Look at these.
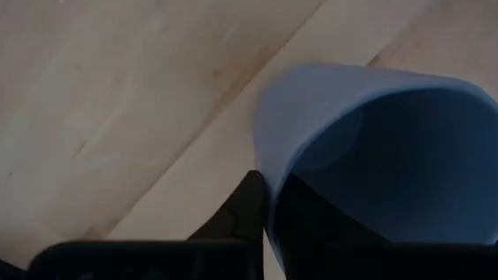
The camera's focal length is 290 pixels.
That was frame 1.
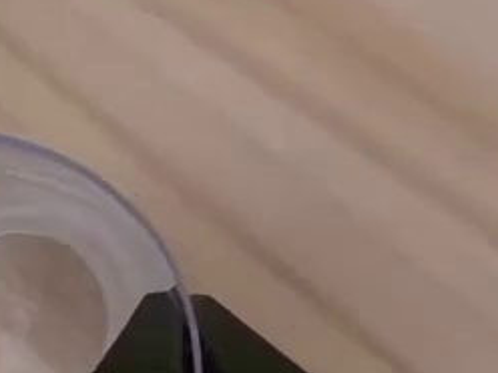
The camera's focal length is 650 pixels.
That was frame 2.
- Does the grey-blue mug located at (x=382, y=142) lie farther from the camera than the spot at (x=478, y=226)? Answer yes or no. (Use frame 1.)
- Yes
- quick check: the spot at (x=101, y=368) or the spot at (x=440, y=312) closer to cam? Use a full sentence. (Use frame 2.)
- Comparing how far the spot at (x=101, y=368) and the spot at (x=440, y=312) are from the camera, the nearer is the spot at (x=101, y=368).
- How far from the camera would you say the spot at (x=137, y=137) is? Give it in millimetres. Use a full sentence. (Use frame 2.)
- From where the picture was taken, the spot at (x=137, y=137) is about 192 mm away.
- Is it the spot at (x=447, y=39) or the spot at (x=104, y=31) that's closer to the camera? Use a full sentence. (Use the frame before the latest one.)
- Comparing the spot at (x=447, y=39) and the spot at (x=104, y=31), the smaller distance from the camera belongs to the spot at (x=104, y=31).
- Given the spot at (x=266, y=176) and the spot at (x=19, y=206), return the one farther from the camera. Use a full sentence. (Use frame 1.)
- Between the spot at (x=266, y=176) and the spot at (x=19, y=206), the greater distance from the camera belongs to the spot at (x=19, y=206).
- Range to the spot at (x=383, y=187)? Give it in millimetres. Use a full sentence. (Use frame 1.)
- The range from the camera to the spot at (x=383, y=187) is 149 mm.
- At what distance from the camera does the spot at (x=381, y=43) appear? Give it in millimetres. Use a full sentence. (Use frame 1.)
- The estimated depth of the spot at (x=381, y=43) from the camera is 176 mm.
